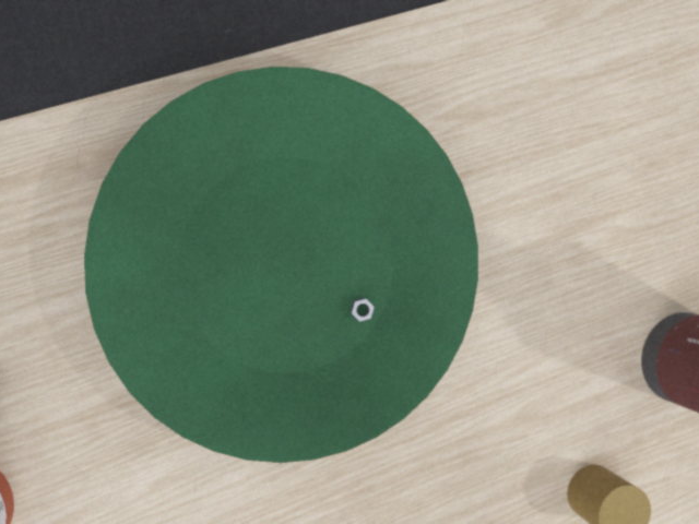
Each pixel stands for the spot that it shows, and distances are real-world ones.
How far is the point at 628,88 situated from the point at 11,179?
408 millimetres

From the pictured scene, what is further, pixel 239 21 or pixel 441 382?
pixel 441 382

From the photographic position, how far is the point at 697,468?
453mm

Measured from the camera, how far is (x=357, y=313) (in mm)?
379

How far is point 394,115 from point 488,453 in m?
0.239

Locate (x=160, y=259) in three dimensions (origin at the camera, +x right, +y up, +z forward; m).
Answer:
(-0.114, 0.002, 0.345)

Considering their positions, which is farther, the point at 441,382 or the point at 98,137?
the point at 441,382

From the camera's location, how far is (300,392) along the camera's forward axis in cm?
36.9

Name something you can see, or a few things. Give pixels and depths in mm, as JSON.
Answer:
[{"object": "nut", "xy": [368, 311], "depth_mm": 376}, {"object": "cylinder", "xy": [606, 498], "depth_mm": 395}, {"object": "plate", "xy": [281, 264], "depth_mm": 366}]

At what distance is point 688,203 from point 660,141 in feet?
0.167

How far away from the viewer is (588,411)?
0.428 m

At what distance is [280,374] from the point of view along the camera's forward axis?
0.369m

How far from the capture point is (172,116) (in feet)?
1.075

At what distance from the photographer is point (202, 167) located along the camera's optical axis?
34.7 centimetres

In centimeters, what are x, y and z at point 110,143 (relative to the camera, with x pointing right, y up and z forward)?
(-14.2, 7.0, 34.1)

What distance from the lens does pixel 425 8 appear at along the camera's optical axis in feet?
1.253

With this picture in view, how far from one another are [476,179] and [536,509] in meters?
0.238
